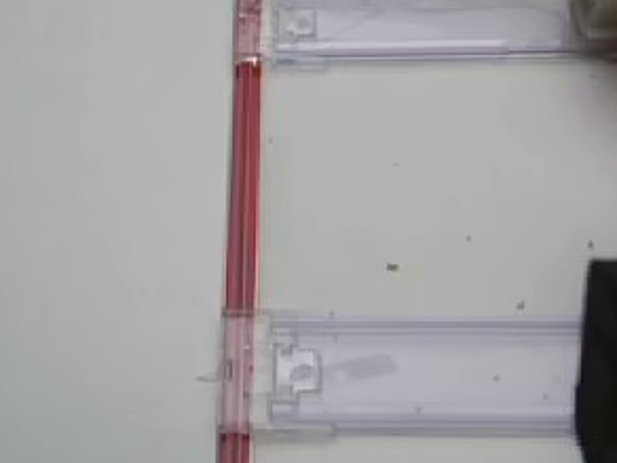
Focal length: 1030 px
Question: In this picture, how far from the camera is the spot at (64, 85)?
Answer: 39.1 centimetres

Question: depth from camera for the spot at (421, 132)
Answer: 38.0 centimetres

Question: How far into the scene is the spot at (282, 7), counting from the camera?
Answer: 40.6 centimetres

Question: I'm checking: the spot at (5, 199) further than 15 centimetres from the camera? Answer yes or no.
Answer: yes

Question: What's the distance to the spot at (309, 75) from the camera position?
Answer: 39.1 centimetres

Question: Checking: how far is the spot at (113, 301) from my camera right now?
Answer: 35.3 centimetres

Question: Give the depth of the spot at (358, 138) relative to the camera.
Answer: 37.9 centimetres

